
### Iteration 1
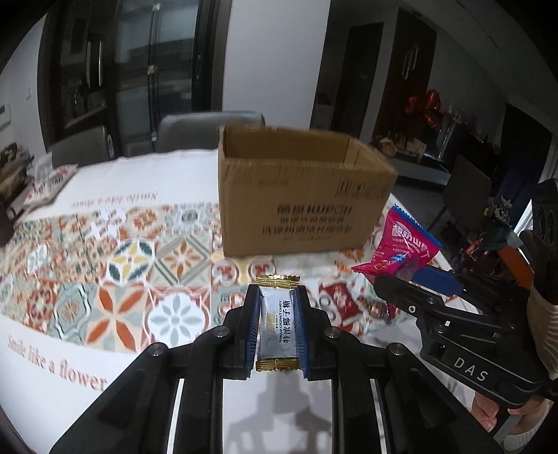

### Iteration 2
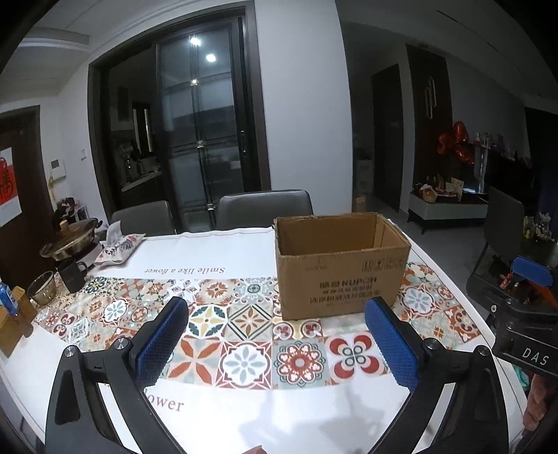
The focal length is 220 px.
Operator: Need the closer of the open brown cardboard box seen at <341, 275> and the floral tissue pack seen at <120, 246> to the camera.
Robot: open brown cardboard box
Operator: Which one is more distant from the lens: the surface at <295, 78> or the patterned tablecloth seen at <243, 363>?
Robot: surface at <295, 78>
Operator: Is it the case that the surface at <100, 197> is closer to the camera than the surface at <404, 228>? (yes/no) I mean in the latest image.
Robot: Yes.
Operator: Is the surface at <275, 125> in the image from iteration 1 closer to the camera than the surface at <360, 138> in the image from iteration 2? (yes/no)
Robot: Yes.
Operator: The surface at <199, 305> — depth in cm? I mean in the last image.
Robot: 44
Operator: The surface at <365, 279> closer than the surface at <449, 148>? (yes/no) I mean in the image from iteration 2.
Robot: Yes.
